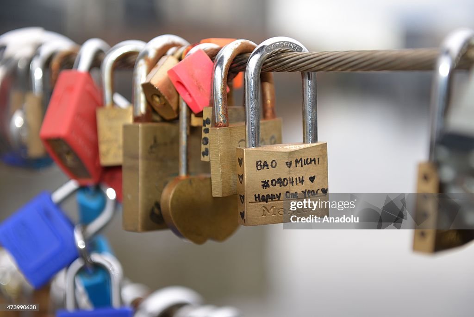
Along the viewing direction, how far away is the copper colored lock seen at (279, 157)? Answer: Roughly 13.4 inches from the viewpoint.
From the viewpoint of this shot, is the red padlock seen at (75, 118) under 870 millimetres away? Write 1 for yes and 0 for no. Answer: 1
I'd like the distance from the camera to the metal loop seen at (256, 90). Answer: 13.4 inches, roughly.
